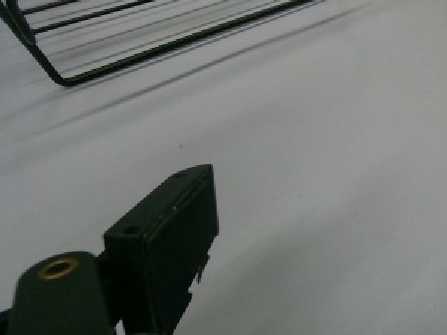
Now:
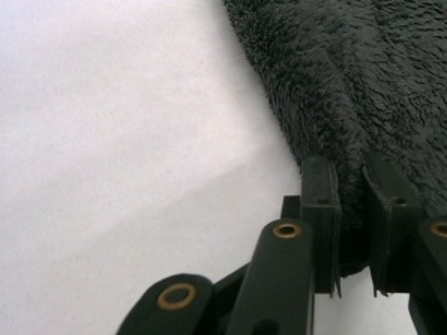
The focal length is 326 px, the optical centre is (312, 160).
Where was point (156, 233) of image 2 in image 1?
out of view
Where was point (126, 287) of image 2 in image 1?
out of view
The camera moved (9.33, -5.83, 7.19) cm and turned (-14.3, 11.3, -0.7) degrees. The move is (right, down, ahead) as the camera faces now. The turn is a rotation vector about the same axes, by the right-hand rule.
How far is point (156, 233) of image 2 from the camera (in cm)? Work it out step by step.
In image 1: out of view, so can't triangulate
Estimated depth ≈ 9.8 cm
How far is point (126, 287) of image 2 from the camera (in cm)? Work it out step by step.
In image 1: out of view, so can't triangulate
Estimated depth ≈ 9.1 cm
